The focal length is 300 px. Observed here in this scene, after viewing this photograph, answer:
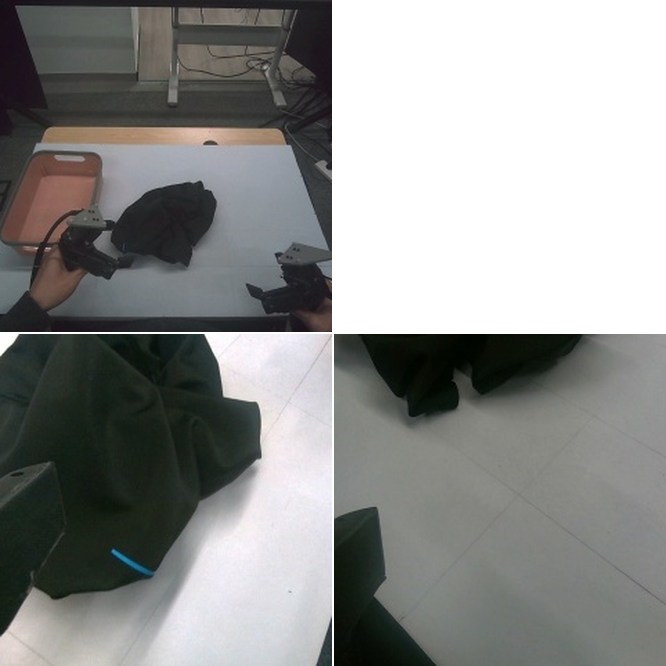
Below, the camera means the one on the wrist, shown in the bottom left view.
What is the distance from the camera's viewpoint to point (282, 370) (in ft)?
1.082

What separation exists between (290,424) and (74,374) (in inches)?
8.33

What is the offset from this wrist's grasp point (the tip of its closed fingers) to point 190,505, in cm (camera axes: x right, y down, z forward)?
(0.0, 0.7, 6.9)

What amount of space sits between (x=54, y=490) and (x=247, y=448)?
0.494ft

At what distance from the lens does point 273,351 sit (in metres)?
0.345

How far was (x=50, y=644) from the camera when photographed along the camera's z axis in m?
0.183

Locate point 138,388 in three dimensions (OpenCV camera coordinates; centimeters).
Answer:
(-1.7, -7.0, 19.2)

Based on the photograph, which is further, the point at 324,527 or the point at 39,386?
the point at 324,527

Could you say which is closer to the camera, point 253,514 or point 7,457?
point 7,457

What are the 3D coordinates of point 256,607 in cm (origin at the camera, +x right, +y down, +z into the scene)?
(6.3, 7.4, 20.2)

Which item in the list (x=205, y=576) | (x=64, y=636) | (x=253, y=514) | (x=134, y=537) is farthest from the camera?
(x=253, y=514)

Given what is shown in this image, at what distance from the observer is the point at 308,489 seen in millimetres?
255

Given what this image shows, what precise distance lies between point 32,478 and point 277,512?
8.08 inches

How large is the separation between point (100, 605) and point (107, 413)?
4.69 inches

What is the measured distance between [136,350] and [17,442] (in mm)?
104

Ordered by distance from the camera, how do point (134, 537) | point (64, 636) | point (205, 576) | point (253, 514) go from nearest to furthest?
point (134, 537) → point (64, 636) → point (205, 576) → point (253, 514)

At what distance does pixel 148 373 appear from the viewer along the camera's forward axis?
0.789 ft

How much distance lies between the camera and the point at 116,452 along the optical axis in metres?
0.176

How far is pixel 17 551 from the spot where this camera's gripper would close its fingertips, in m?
0.062

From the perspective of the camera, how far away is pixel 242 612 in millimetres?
199

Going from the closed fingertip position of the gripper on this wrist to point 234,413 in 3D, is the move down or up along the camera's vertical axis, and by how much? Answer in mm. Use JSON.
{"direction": "up", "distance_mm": 59}

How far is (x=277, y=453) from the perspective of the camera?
0.888 ft

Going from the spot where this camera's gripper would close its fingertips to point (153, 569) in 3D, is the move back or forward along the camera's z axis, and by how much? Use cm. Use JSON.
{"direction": "forward", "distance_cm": 4.7}

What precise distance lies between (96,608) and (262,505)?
5.80 inches

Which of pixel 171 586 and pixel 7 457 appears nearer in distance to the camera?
pixel 7 457

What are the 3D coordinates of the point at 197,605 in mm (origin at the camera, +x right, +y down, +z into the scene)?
(21, 71, 199)

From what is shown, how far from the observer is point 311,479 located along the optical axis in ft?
0.854
